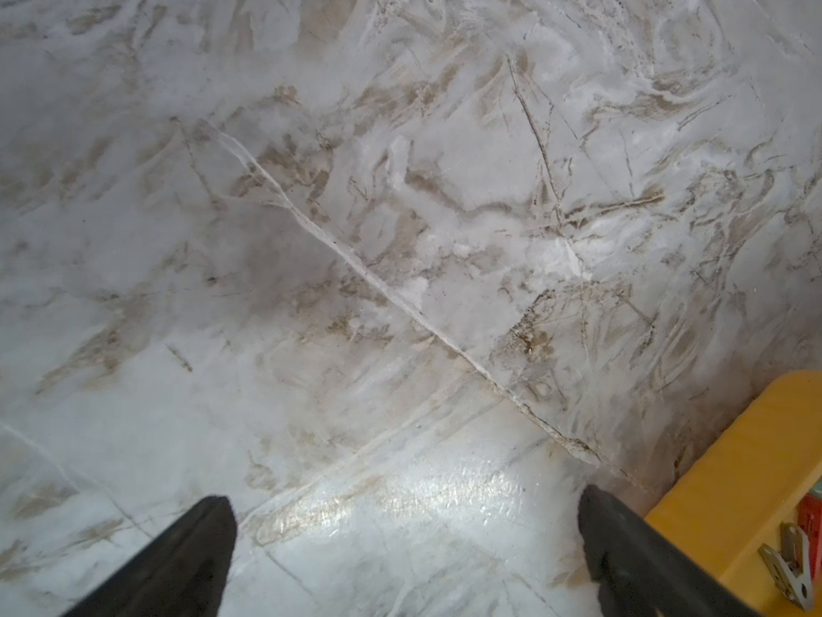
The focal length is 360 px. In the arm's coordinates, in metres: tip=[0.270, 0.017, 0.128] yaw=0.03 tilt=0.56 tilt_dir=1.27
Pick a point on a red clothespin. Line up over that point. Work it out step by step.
Red clothespin: at (817, 521)
Going straight down, the gripper lands at: (367, 412)
Offset right in the image ≈ 0.317 m
Offset up in the image ≈ -0.084 m
Image right, in the arm's axes = (cos(yaw), sin(yaw)) = (cos(0.03), sin(0.03)) = (1.000, 0.030)
Image up, in the arm's axes = (-sin(yaw), cos(yaw)) = (-0.030, 1.000)
Move = offset right · image right + offset up · image up = 0.317 · (1.000, 0.030) + (-0.084) · (-0.030, 1.000) = (0.320, -0.074) m
Goal = tip + move = (0.270, 0.017) + (0.320, -0.074) = (0.590, -0.057) m
Length of the move = √(0.320² + (-0.074)²) = 0.328 m
Lined up before moving (within 0.02 m)? 0.328 ≥ 0.02, so no
